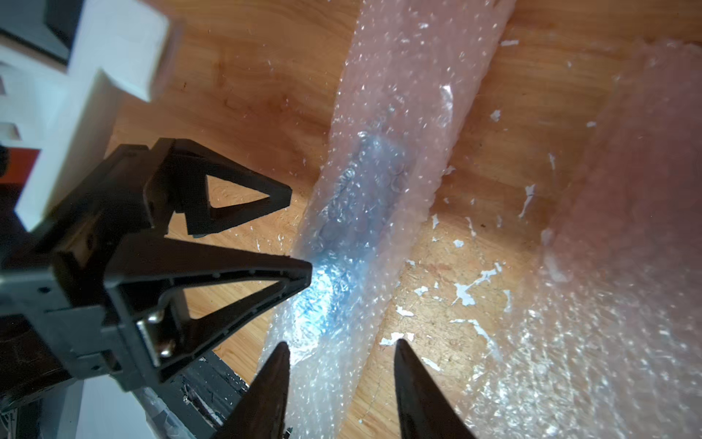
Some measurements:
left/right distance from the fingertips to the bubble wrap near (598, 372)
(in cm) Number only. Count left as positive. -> -15
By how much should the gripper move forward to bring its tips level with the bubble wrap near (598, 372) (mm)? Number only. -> 31
